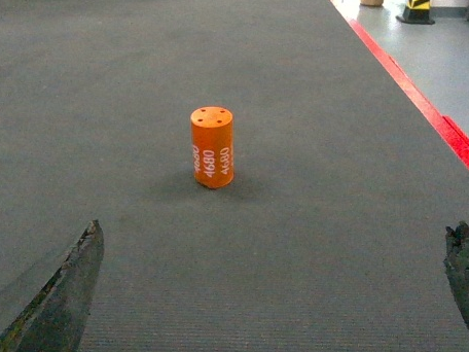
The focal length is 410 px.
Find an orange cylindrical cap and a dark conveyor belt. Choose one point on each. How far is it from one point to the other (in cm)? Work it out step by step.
Orange cylindrical cap: at (211, 120), depth ≈ 42.5 cm
Dark conveyor belt: at (48, 97), depth ≈ 66.2 cm
Offset in the image plane ≈ 27.7 cm
Depth offset = 66.2 - 42.5 = 23.7 cm
Straight-line distance = sqrt(offset in the image plane^2 + depth offset^2) = sqrt(27.7^2 + 23.7^2) = 36.5 cm
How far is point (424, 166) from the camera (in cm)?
48.9
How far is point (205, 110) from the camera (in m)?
0.442
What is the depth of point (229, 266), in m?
0.358
